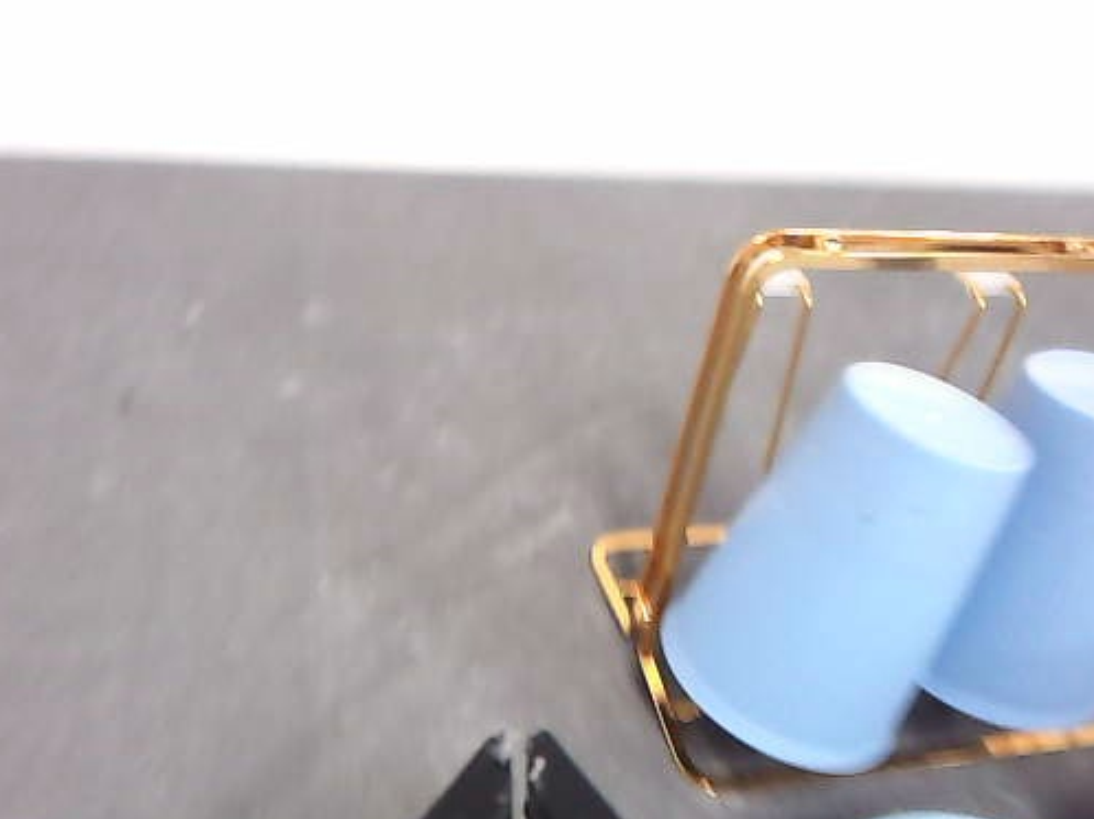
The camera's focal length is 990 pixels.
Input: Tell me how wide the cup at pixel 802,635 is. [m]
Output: 0.068 meters.
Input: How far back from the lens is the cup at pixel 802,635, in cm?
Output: 29.6 centimeters.
